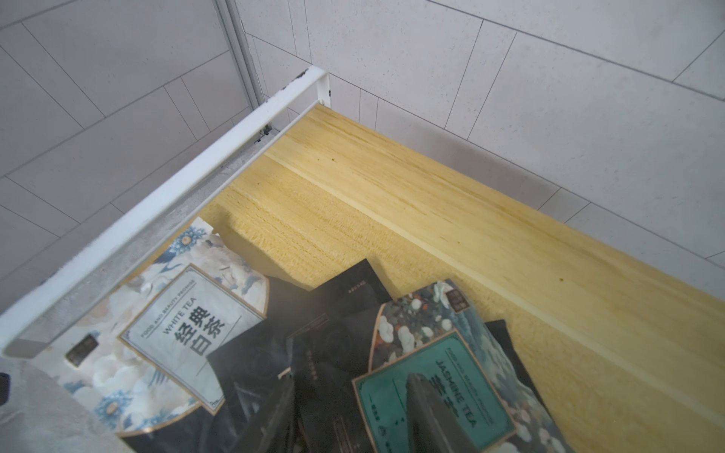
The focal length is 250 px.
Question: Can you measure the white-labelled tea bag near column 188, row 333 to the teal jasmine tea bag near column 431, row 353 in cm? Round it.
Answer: approx. 10 cm

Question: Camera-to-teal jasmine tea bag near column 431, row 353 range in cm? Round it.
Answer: approx. 10 cm

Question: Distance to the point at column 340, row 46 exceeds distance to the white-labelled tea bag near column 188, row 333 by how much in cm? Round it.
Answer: approx. 29 cm

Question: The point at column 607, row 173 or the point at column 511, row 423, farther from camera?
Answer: the point at column 607, row 173

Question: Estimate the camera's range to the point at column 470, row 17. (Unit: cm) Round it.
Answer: approx. 27 cm

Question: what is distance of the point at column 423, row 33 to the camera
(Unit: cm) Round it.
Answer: approx. 31 cm

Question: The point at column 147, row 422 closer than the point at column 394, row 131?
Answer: yes

